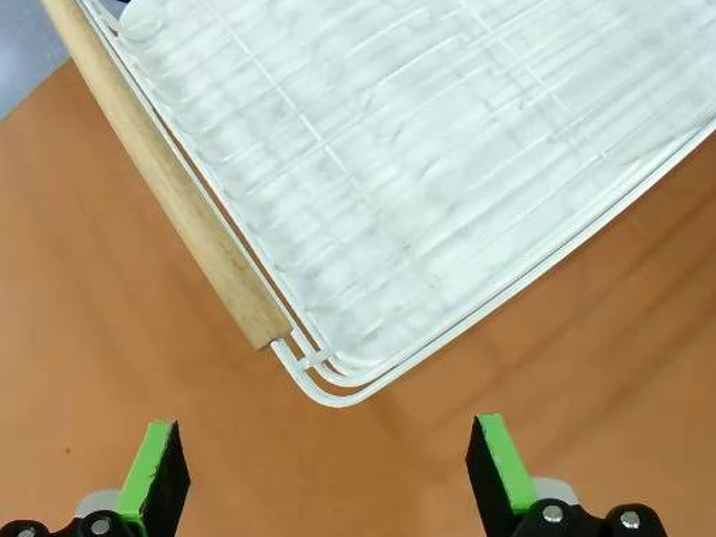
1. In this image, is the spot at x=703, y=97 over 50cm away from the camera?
no
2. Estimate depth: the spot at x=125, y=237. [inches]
12.2in
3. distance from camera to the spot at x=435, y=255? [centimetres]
29.7cm
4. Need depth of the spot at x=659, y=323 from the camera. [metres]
0.283m
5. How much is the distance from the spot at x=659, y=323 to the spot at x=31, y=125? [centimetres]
46.1cm
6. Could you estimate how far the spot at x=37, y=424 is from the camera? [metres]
0.293m
